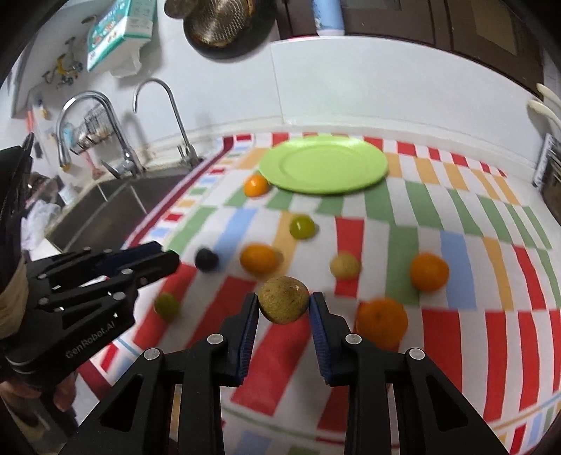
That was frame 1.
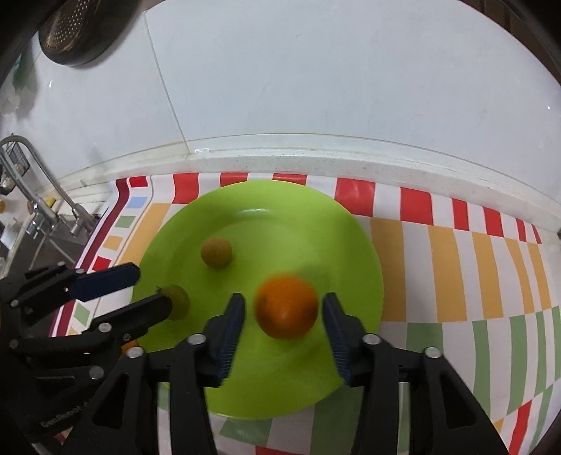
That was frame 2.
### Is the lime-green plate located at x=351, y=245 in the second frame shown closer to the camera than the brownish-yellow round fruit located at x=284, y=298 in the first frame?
No.

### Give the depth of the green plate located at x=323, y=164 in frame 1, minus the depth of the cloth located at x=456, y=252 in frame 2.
7.0 in.

